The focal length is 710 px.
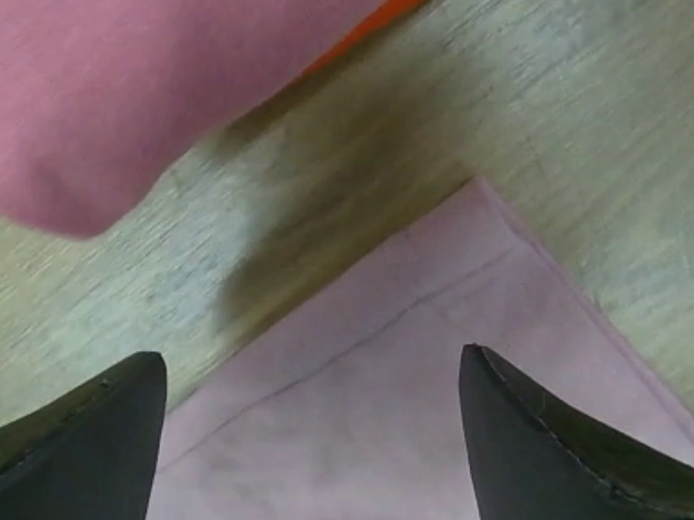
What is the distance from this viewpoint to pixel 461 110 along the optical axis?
16.1cm

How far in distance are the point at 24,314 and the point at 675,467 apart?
15.7 centimetres

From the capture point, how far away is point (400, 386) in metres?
0.175

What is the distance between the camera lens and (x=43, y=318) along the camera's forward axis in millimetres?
181

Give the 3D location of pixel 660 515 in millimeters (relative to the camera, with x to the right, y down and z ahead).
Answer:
(28, 23, 63)

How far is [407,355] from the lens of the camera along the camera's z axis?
17.3 cm

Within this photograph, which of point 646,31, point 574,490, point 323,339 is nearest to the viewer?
point 574,490

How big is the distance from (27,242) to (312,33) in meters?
0.114

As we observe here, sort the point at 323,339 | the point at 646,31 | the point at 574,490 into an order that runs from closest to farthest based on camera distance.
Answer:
1. the point at 574,490
2. the point at 646,31
3. the point at 323,339

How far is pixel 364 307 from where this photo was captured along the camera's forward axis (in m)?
0.172

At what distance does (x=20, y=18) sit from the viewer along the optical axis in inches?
3.79

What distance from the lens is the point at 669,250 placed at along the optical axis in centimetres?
16.2

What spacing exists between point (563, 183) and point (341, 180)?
2.00 inches

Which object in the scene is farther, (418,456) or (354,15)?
(418,456)

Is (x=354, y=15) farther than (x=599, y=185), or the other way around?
(x=599, y=185)

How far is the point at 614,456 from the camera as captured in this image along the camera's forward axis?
0.088 m

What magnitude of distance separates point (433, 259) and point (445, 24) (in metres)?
0.053

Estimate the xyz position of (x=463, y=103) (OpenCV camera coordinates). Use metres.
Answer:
(0.026, -0.035, 0.161)

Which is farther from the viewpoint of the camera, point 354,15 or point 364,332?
point 364,332

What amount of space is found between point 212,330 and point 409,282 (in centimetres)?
5.1

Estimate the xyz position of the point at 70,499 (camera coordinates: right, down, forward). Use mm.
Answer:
(-38, 33, 96)

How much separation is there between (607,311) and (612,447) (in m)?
0.081

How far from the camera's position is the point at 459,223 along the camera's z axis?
0.165m
